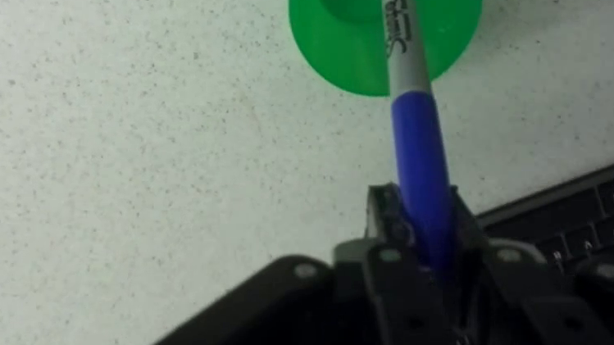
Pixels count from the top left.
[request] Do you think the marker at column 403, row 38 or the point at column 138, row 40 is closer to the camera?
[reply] The marker at column 403, row 38, I think.
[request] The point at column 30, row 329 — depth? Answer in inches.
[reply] Its depth is about 15.7 in.
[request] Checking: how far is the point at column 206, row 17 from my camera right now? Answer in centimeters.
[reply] Close to 31.4 cm.
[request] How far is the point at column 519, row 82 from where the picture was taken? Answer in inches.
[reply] About 13.4 in.
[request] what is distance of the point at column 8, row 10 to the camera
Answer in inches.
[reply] Roughly 12.1 in.
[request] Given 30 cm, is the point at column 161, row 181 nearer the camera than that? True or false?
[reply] False
